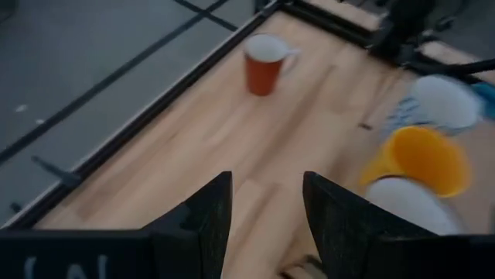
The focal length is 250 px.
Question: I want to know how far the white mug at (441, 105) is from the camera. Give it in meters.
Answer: 0.316

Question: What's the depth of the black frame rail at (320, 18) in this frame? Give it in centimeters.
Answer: 78.1

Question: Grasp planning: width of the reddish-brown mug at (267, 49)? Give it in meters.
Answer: 0.094

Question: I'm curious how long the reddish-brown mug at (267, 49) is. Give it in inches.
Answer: 5.3

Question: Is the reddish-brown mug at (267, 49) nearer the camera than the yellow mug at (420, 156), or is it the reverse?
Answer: yellow mug

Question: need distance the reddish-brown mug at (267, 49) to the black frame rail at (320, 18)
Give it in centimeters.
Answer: 35.9

